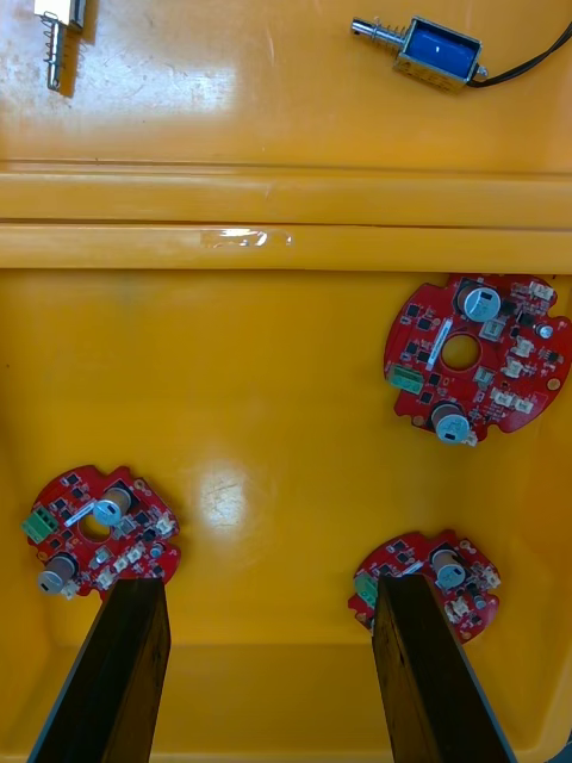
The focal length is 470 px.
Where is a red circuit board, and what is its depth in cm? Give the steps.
Pixel: (461, 610)
Endpoints: (379, 547), (497, 606)
Size in the image = √((497 - 379)² + (606 - 547)²) = 132 px
Actual size ≈ 8.5 cm
Depth = focal length · actual size / size in the image = 470 · 8.5 / 132 = 30.3 cm
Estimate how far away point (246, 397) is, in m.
0.252
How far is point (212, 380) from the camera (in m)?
0.248
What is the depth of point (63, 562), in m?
0.279
